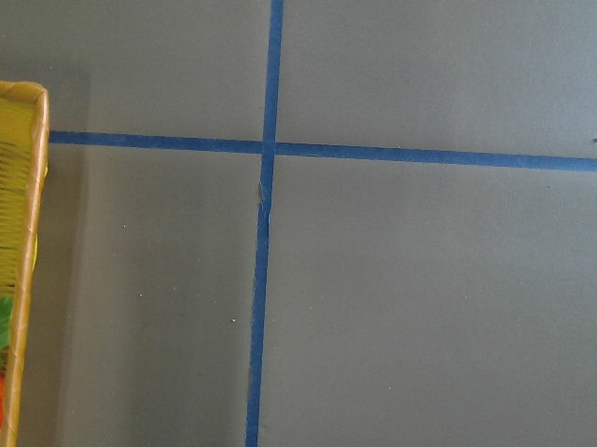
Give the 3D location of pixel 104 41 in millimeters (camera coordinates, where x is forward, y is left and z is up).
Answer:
(348, 158, 146)

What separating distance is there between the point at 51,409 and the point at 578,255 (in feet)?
1.45

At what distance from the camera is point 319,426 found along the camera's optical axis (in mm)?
348

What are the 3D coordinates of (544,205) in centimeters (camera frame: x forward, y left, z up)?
(34.6, -19.7, 1.4)

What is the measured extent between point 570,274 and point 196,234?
30.3 centimetres

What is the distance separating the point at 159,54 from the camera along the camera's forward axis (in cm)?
34.8

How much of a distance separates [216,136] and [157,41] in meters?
0.09

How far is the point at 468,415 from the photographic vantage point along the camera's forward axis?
13.68 inches

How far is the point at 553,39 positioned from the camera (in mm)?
344

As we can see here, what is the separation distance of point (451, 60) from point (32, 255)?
343mm

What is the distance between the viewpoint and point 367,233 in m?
0.35

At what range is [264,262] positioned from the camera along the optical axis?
1.145 ft

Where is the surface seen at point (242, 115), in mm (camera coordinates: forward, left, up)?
(348, 46, 87)

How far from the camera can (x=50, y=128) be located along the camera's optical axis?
348 millimetres

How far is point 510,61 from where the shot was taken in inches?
13.61

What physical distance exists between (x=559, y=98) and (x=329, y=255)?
8.81 inches

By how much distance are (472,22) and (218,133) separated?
0.730 ft

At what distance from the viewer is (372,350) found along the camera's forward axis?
1.141 ft
